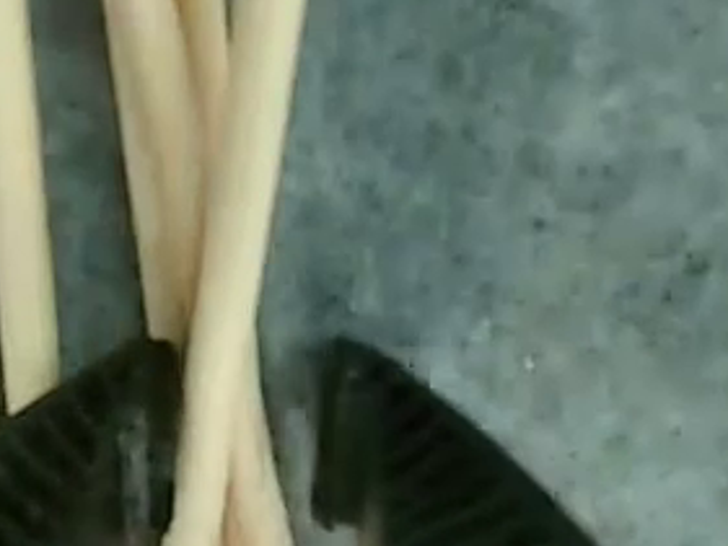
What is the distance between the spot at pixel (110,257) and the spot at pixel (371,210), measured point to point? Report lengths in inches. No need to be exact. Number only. 1
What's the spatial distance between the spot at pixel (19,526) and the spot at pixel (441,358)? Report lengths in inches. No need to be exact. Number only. 2
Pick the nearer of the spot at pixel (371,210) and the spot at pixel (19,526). spot at pixel (19,526)
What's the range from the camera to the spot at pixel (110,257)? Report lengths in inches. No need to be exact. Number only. 5
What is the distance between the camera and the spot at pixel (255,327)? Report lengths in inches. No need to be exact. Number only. 5
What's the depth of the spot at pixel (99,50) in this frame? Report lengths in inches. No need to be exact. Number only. 4
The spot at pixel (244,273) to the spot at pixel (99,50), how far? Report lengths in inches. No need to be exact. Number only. 1
